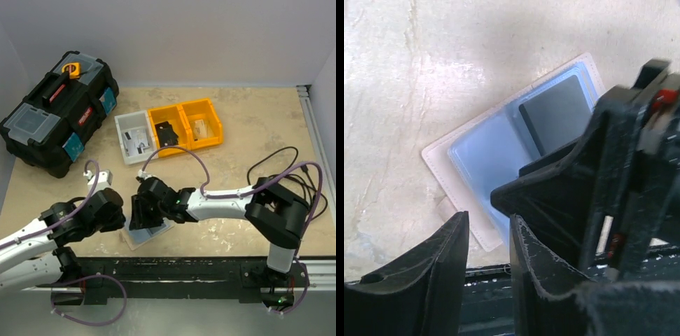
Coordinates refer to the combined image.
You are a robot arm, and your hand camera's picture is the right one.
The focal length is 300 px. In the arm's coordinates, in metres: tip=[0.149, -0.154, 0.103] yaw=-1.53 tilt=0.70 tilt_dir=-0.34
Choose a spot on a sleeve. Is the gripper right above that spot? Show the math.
Sleeve: at (557, 112)
Going straight down, the gripper lands at: (456, 177)
Offset right in the picture ≈ 0.082 m
Offset up in the picture ≈ 0.052 m
Picture right, in the arm's axes = (cos(yaw), sin(yaw)) = (cos(-1.53), sin(-1.53)) = (0.041, -0.999)
Picture up, in the arm's axes = (-sin(yaw), cos(yaw)) = (0.999, 0.041)
Move = offset right × picture right + offset up × picture up = 0.082 × (0.041, -0.999) + 0.052 × (0.999, 0.041) = (0.055, -0.080) m
Goal = tip + move = (0.149, -0.154) + (0.055, -0.080) = (0.204, -0.234) m
Length of the move = √(0.055² + (-0.080)²) = 0.097 m
Lined up (within 0.02 m)? 0.097 ≥ 0.02, so no
